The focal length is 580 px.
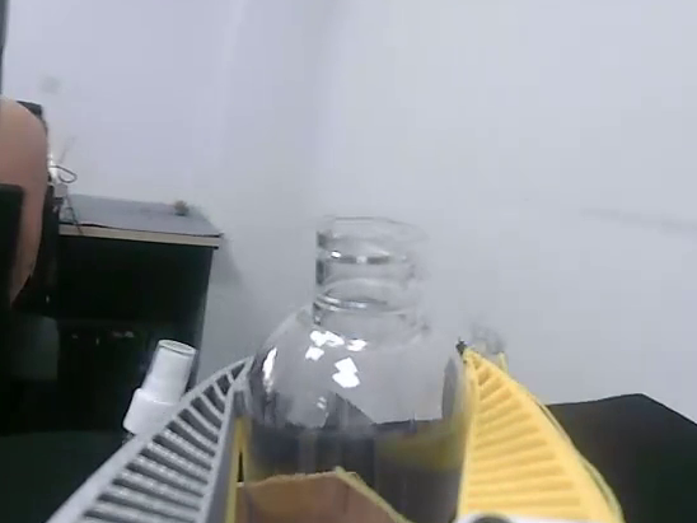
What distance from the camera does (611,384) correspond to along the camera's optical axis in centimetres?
77.8

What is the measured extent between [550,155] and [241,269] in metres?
1.326

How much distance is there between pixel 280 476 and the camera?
0.107m

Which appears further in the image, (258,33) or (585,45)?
(258,33)

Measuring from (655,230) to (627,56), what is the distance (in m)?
0.255

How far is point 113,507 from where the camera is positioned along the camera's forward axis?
8.3 cm

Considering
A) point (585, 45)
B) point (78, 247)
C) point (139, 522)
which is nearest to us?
point (139, 522)

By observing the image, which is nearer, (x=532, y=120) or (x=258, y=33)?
(x=532, y=120)

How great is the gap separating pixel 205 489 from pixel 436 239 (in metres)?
1.075

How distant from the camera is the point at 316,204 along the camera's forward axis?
5.317ft

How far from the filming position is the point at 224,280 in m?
2.089

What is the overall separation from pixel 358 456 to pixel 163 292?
1926 mm

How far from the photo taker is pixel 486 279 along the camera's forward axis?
3.320 ft

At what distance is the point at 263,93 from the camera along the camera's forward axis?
81.37 inches

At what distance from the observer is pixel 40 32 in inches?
75.10

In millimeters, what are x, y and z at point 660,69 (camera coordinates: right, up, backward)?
(412, 254, -770)

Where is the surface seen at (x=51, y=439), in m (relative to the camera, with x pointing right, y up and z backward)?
(-0.232, -0.139, -0.450)
